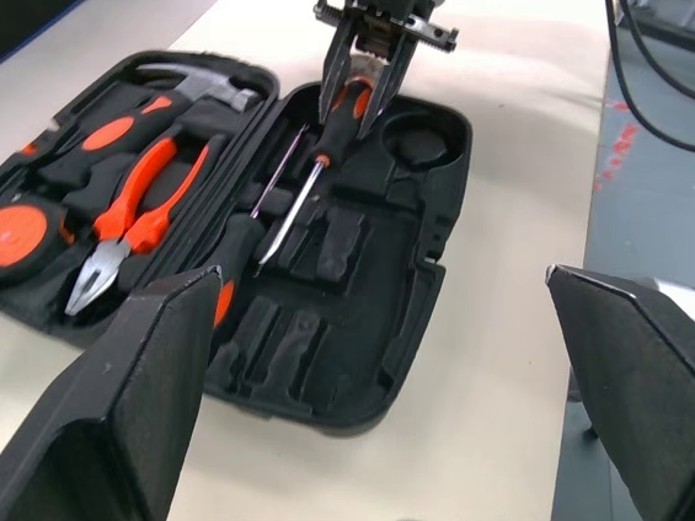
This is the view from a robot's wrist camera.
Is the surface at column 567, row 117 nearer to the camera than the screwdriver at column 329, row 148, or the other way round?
the screwdriver at column 329, row 148

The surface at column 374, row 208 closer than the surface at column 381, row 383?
no

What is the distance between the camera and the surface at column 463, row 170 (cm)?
about 30.7 centimetres

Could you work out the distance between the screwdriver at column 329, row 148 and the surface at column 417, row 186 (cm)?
about 6.2 centimetres

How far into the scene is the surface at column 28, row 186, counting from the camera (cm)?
about 30.9 centimetres

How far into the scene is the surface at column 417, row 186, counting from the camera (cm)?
about 31.5 centimetres

